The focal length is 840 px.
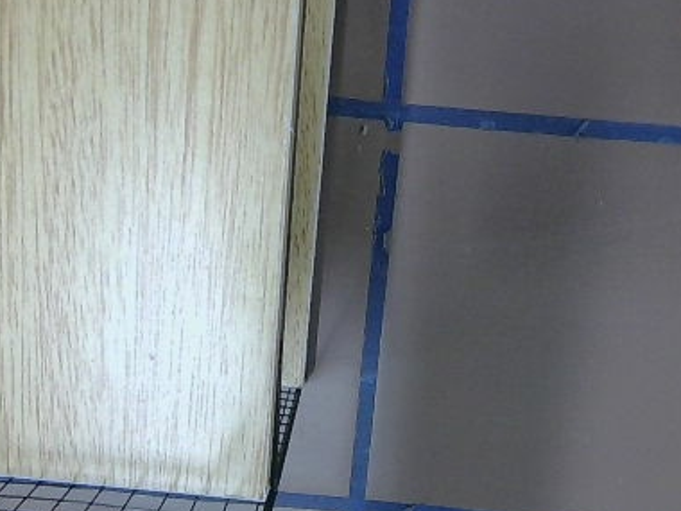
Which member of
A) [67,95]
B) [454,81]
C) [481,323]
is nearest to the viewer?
[67,95]

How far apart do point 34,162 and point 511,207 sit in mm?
259

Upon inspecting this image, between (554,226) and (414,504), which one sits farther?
(414,504)

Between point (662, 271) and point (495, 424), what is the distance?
13.4 centimetres

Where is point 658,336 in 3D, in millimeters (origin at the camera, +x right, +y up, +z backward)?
(188, -48, -490)

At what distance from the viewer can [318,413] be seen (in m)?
0.512

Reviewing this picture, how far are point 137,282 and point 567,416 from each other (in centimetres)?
28.6

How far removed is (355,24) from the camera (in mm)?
453

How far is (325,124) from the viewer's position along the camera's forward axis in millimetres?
440

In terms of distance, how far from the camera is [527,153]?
46.7 centimetres

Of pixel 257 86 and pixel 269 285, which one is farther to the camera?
pixel 269 285

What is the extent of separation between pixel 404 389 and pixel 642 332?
145mm

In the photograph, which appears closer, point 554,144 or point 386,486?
point 554,144

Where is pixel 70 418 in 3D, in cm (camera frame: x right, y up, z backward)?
(-11.7, -7.1, -36.5)

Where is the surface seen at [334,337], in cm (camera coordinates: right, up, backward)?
(-0.4, -4.9, -50.0)

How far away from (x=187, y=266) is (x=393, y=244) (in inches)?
6.21

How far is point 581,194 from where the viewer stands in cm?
47.1

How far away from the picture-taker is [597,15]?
1.467ft

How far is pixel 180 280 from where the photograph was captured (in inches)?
14.10

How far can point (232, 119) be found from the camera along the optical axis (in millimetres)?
352

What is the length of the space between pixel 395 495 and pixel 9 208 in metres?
0.300

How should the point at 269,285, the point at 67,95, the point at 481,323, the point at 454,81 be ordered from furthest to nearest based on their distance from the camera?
the point at 481,323
the point at 454,81
the point at 269,285
the point at 67,95

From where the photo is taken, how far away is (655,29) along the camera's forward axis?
1.467ft
